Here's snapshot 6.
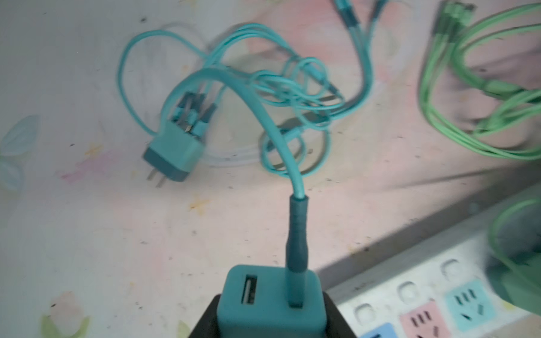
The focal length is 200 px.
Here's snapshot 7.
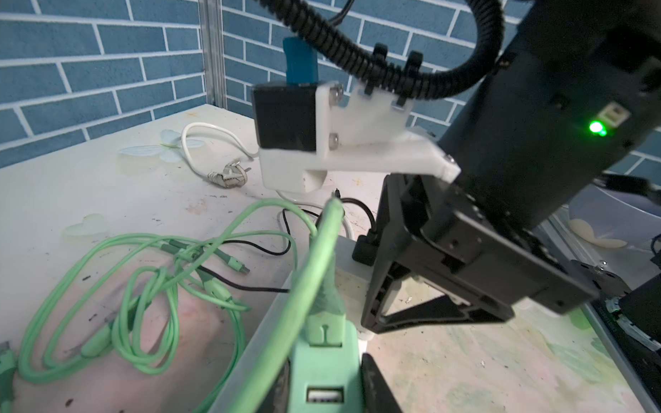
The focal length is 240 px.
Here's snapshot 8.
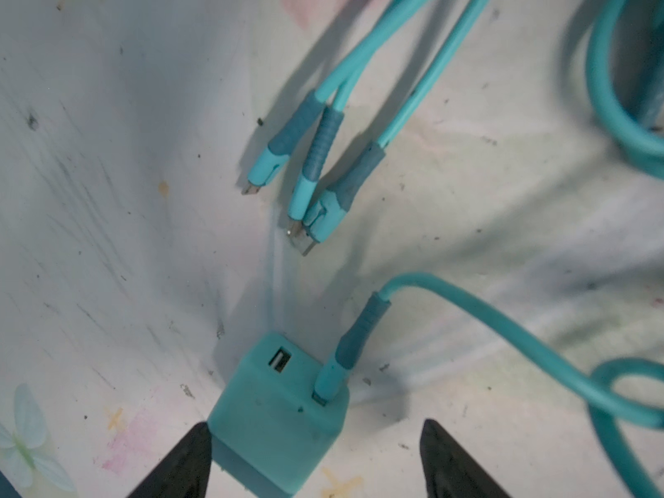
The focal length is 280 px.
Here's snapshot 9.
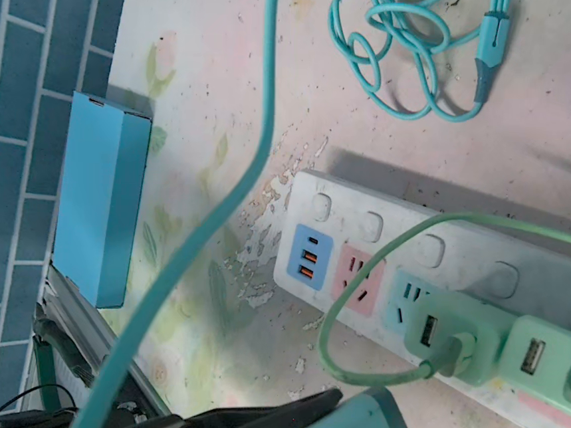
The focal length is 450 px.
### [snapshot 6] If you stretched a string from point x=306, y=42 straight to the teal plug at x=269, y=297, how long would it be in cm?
23.6 cm

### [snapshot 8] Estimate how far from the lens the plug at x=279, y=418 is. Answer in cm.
8.6 cm

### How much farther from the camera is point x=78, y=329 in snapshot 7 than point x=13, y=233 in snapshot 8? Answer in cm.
2.6 cm

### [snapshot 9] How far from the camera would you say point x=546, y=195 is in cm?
21.9 cm

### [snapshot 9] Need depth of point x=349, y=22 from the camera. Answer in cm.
33.1 cm

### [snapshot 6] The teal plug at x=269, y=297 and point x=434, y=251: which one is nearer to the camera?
the teal plug at x=269, y=297

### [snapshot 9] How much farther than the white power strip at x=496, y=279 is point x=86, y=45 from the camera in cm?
42.6 cm

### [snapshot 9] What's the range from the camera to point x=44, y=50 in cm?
60.8 cm

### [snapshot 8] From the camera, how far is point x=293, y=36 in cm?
8.9 cm

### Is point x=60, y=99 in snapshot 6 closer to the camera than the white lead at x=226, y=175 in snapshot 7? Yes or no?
yes

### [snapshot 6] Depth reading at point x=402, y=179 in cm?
21.1 cm

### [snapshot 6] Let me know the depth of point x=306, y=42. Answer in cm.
23.0 cm

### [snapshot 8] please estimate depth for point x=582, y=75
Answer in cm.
7.5 cm

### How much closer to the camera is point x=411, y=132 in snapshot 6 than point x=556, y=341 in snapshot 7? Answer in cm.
3.9 cm

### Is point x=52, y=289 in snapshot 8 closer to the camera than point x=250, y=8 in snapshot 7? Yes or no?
yes

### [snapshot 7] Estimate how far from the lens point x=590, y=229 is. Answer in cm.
42.4 cm

